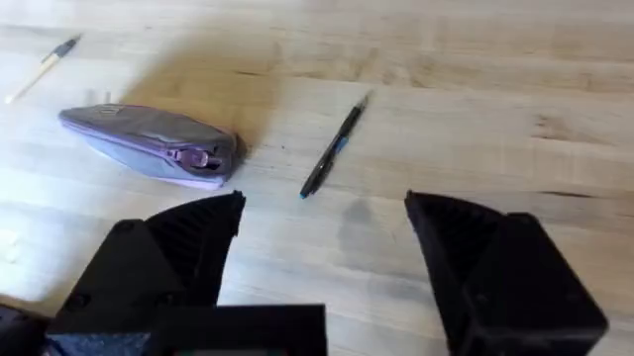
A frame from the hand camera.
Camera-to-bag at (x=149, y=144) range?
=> ~40.2cm.
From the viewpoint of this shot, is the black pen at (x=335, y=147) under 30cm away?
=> No.
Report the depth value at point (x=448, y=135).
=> ~42.5cm.
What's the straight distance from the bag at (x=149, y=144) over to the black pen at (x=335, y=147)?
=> ~21.3cm.
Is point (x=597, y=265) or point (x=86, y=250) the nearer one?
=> Point (x=597, y=265).
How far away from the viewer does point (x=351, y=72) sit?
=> ~46.0cm.
